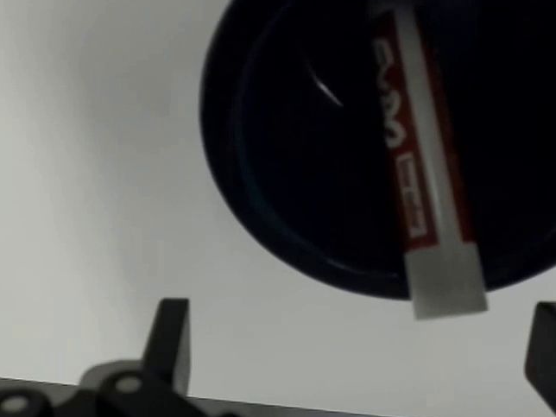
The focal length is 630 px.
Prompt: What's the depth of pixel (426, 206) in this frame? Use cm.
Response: 16.0 centimeters.

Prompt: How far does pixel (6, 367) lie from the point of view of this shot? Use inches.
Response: 14.9 inches.

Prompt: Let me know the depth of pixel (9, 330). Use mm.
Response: 354 millimeters.

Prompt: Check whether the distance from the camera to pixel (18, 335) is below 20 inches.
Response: Yes.

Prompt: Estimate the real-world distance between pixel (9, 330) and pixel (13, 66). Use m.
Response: 0.171 meters.

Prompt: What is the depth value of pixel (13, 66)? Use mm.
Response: 253 millimeters.

